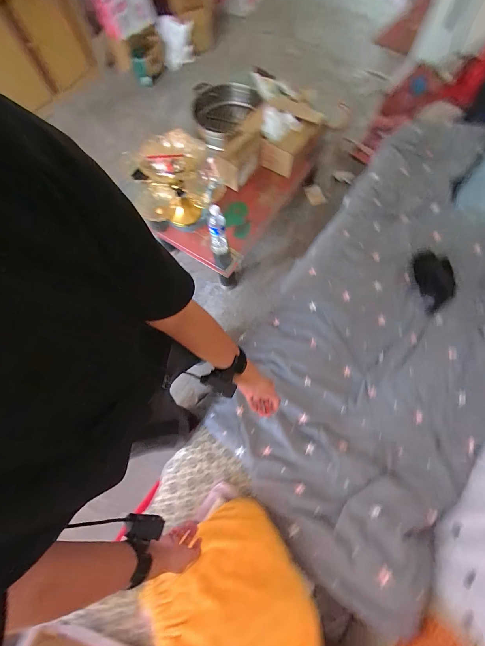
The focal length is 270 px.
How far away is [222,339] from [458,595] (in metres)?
0.76

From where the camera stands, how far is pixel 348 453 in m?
0.81

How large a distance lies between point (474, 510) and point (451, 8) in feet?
7.93

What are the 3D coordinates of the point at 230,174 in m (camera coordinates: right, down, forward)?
(-0.048, -0.640, 1.160)

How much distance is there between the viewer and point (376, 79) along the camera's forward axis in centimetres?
202.4

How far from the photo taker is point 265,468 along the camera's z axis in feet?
2.76

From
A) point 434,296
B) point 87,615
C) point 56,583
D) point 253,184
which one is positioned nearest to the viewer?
point 56,583

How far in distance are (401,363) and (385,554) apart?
52.2 centimetres

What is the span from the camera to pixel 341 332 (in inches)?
37.53

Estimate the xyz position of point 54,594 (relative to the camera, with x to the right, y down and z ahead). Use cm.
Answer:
(-21.3, 30.9, 30.8)

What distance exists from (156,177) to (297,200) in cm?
95.2

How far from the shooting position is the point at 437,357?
0.85 metres

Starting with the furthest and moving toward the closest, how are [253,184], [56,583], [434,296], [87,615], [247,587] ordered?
[253,184] > [434,296] > [87,615] > [247,587] > [56,583]

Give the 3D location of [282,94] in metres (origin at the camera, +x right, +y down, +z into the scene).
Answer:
(0.196, -1.096, 1.288)

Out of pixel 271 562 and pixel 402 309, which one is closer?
pixel 271 562

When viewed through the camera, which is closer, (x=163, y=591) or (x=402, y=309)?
(x=163, y=591)

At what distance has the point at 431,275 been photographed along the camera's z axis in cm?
100.0

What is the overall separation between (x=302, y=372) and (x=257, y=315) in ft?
2.11

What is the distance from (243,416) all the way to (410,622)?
1.957ft

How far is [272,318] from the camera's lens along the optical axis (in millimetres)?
995

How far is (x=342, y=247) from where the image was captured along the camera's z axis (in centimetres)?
107.7

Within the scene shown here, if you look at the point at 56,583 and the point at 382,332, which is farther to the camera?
the point at 382,332

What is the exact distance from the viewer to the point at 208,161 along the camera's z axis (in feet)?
4.23
